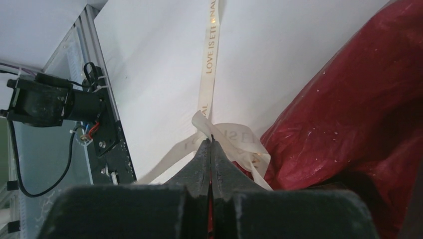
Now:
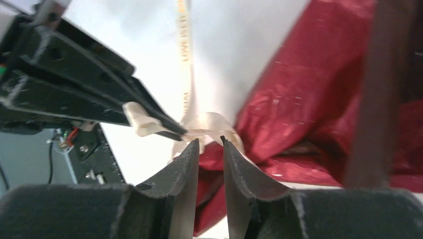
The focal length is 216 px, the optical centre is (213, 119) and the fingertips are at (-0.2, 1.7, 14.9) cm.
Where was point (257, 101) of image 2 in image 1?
[287, 129]
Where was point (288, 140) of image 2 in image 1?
[317, 176]
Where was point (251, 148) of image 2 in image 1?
[275, 176]
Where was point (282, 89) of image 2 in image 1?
[318, 121]
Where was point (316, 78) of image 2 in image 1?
[360, 115]
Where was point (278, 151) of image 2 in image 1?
[304, 185]
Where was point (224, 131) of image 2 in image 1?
[249, 152]
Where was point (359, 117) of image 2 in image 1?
[406, 165]
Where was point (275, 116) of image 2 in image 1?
[306, 148]
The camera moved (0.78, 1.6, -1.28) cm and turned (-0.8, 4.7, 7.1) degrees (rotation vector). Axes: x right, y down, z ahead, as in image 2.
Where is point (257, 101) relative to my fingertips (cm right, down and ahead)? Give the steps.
Same point in image 1: (287, 129)
Lens distortion: small
With the camera's turn undone = (287, 129) rotated by (0.8, -4.7, -7.1) degrees = (268, 118)
Parallax in y = 118 - 101 = 17 px
Pixels from centre = 118 - 119 = -1 px
Depth = (focal length * move down - pixels from centre * move ahead) / parallax = (216 * 1.6 - (-1) * (-1.28)) / 17 = (345.6 - 1.28) / 17 = 344.32 / 17 = 20.3 cm
Right of the camera = (x - centre x) * depth / focal length = (257 - 213) * 20.3 / 216 = 4.1 cm
Down from the camera = (y - centre y) * depth / focal length = (101 - 119) * 20.3 / 216 = -1.7 cm
Offset = (right, down, depth) - fingertips = (4.1, -1.7, 20.3) - (-0.2, 1.7, 14.9) = (4.3, -3.4, 5.4) cm
Would closing now pinch that exact spot? no
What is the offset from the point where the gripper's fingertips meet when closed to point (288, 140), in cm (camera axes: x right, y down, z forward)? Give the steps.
Same point in image 1: (317, 176)
Lens distortion: small
With the camera's turn undone = (317, 176) rotated by (0.8, -4.7, -7.1) degrees = (301, 159)
Parallax in y = 159 - 140 = 19 px
Pixels from centre = 159 - 119 = 40 px
Depth = (focal length * move down - pixels from centre * move ahead) / parallax = (216 * 1.6 - 40 * (-1.28)) / 19 = (345.6 - (-51.2)) / 19 = 396.8 / 19 = 20.9 cm
Right of the camera = (x - centre x) * depth / focal length = (288 - 213) * 20.9 / 216 = 7.3 cm
Down from the camera = (y - centre y) * depth / focal length = (140 - 119) * 20.9 / 216 = 2.0 cm
Offset = (right, down, depth) - fingertips = (7.3, 2.0, 20.9) - (-0.2, 1.7, 14.9) = (7.5, 0.3, 6.0) cm
Would closing now pinch that exact spot? no
